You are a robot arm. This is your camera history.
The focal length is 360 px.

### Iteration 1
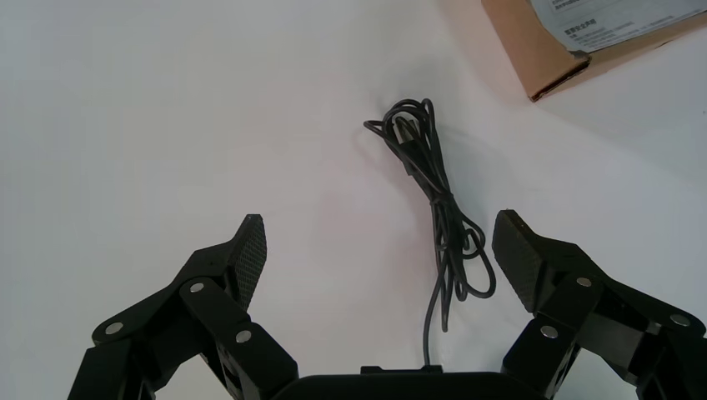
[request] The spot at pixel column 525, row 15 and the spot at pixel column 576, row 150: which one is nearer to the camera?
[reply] The spot at pixel column 525, row 15
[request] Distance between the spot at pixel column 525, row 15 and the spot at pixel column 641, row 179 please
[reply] Approximately 13.7 centimeters
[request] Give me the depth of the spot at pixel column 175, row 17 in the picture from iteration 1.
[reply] Approximately 21.7 centimeters

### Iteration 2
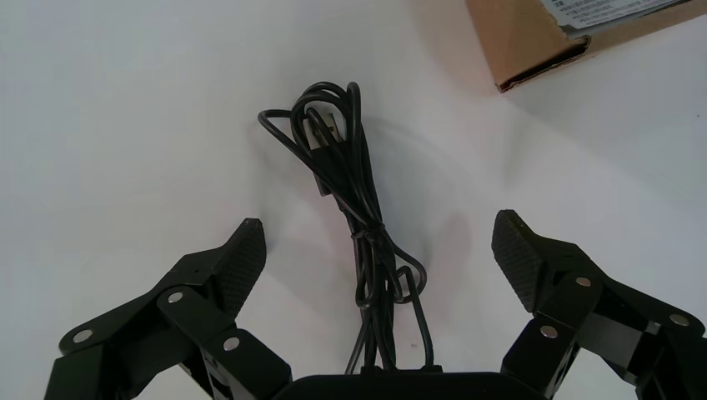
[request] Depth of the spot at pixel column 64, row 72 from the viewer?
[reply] Approximately 13.7 centimeters
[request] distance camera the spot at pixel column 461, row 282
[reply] Approximately 17.3 centimeters
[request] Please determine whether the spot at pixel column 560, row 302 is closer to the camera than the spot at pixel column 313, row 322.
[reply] Yep

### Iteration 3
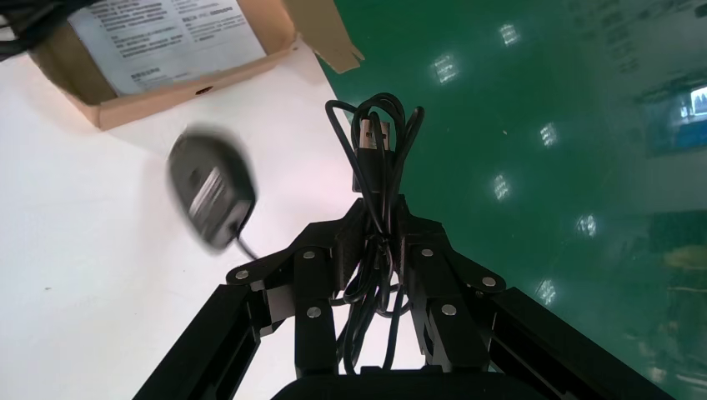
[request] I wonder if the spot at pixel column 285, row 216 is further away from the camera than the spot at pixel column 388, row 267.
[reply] Yep
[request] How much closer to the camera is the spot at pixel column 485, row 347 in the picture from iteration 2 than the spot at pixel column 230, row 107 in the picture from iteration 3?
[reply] 18.6 centimeters
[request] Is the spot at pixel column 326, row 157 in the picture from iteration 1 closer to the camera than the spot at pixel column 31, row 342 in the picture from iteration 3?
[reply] Yep
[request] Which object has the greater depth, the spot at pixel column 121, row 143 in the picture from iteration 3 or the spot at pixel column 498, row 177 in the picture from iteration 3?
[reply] The spot at pixel column 498, row 177 in the picture from iteration 3
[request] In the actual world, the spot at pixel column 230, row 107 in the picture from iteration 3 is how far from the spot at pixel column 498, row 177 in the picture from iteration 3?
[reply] Approximately 43.5 centimeters
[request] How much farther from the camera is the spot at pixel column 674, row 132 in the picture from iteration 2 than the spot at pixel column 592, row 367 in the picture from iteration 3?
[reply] 12.8 centimeters
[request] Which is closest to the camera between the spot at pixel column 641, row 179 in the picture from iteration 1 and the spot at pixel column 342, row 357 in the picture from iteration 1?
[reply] The spot at pixel column 342, row 357 in the picture from iteration 1
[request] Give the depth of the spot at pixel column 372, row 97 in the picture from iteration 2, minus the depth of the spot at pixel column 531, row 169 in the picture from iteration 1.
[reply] -7.0 centimeters
